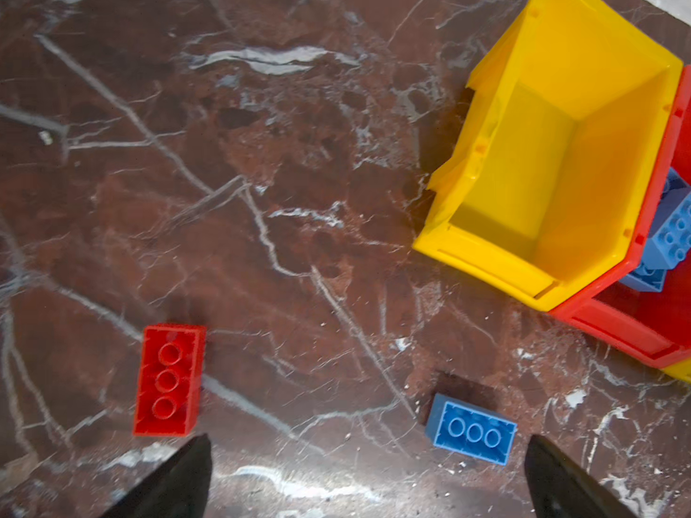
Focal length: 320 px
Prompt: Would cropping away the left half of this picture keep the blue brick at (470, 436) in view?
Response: yes

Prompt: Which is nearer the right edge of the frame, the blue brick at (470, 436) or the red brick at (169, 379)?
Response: the blue brick

